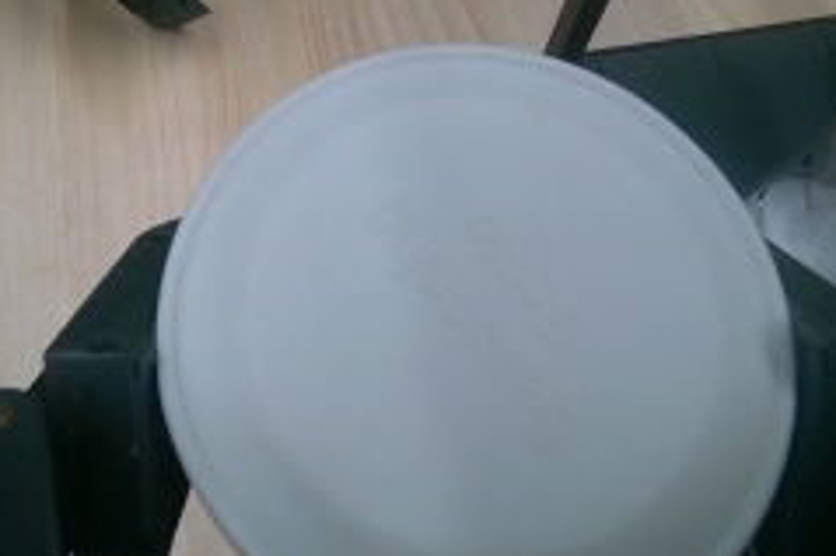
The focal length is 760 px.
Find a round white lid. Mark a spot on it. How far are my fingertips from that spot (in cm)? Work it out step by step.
Where the fingertips would meet: at (425, 270), depth ≈ 11.2 cm
Round white lid: at (477, 330), depth ≈ 7.4 cm
Forward = object depth - fingertip depth = 7.4 - 11.2 = -3.8 cm
Right of the fingertips ≈ 0.2 cm
Down from the fingertips ≈ 0.3 cm
Total distance = sqrt(forward^2 + right^2 + down^2) = sqrt((-3.8)^2 + 0.2^2 + 0.3^2) = 3.8 cm
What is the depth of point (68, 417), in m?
0.07
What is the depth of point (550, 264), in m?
0.08
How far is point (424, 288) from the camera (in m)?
0.08
